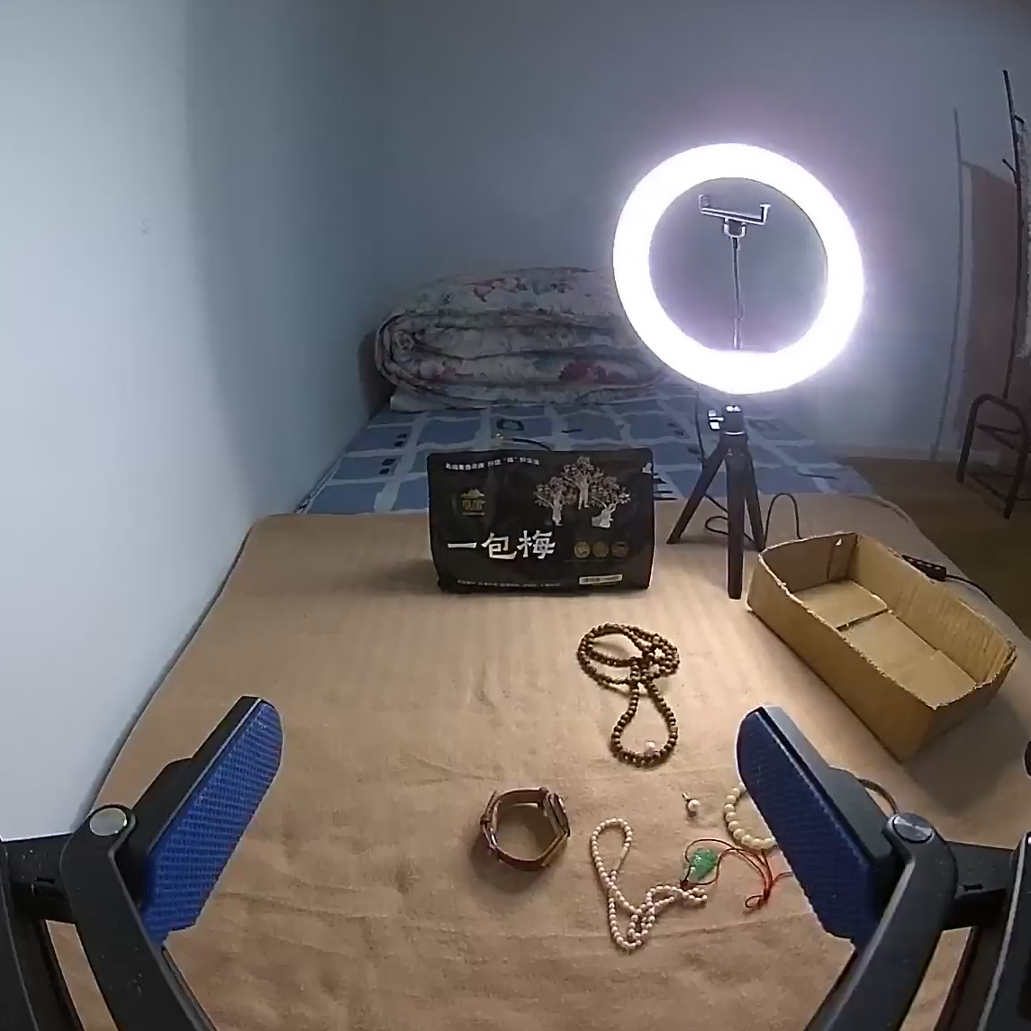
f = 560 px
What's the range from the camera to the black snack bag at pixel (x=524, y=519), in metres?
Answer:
About 0.58 metres from the camera.
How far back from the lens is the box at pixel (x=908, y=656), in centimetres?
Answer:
The box at pixel (x=908, y=656) sits about 44 centimetres away.
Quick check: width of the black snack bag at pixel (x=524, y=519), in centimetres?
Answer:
The black snack bag at pixel (x=524, y=519): about 15 centimetres.
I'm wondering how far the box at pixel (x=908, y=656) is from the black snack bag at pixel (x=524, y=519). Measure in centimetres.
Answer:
43 centimetres
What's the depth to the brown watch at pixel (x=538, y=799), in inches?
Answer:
The depth is 14 inches.
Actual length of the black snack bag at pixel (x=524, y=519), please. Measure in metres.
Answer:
Roughly 0.24 metres.
